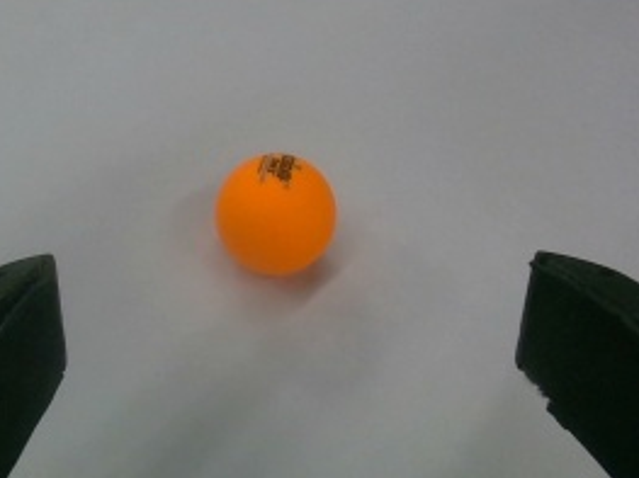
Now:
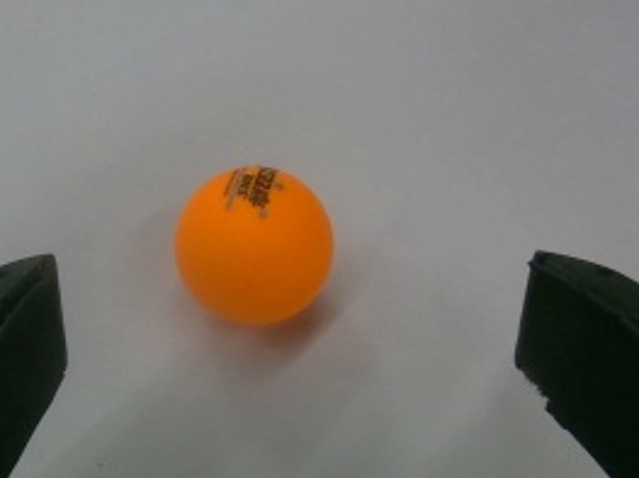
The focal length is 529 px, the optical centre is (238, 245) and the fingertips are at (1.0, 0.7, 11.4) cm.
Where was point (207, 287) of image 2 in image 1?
[242, 243]
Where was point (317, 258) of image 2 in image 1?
[324, 222]
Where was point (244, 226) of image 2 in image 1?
[273, 195]
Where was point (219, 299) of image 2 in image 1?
[250, 253]
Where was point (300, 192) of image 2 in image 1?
[312, 173]
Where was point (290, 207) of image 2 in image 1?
[306, 183]
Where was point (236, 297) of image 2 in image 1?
[264, 249]
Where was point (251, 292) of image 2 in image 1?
[276, 245]
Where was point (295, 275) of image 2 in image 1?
[308, 234]
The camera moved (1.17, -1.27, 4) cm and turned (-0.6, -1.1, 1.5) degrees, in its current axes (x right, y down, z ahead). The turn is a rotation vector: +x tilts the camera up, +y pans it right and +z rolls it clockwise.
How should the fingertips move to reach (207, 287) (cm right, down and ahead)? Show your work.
Same point in image 1: (242, 243)
Lens distortion: small
With the camera's turn undone = (242, 243) rotated by (0.6, 1.1, -1.5) degrees = (252, 237)
Disparity in y = 237 − 287 = -50 px
Pixels from centre = 237 − 245 = -8 px
Depth = (focal length × move down − pixels from centre × move ahead) / disparity = (529 × (-1.27) − (-8) × 4) / (-50) = (-671.83 − (-32)) / (-50) = -639.83 / (-50) = 12.8 cm
Right of the camera = (x − centre x) × depth / focal length = (207 − 238) × 12.8 / 529 = -0.8 cm
Down from the camera = (y − centre y) × depth / focal length = (287 − 245) × 12.8 / 529 = 1.0 cm
Offset = (right, down, depth) − fingertips = (-0.8, 1.0, 12.8) − (1.0, 0.7, 11.4) = (-1.8, 0.3, 1.4) cm
Between the fingers? maybe
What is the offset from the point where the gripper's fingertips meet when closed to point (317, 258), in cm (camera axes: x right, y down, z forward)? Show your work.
Same point in image 1: (324, 222)
Lens distortion: small
With the camera's turn undone = (324, 222) rotated by (0.6, 1.1, -1.5) degrees = (334, 214)
Disparity in y = 214 − 258 = -44 px
Pixels from centre = 214 − 245 = -31 px
Depth = (focal length × move down − pixels from centre × move ahead) / disparity = (529 × (-1.27) − (-31) × 4) / (-44) = (-671.83 − (-124)) / (-44) = -547.83 / (-44) = 12.5 cm
Right of the camera = (x − centre x) × depth / focal length = (317 − 238) × 12.5 / 529 = 1.9 cm
Down from the camera = (y − centre y) × depth / focal length = (258 − 245) × 12.5 / 529 = 0.3 cm
Offset = (right, down, depth) − fingertips = (1.9, 0.3, 12.5) − (1.0, 0.7, 11.4) = (0.9, -0.4, 1.1) cm
Between the fingers? maybe
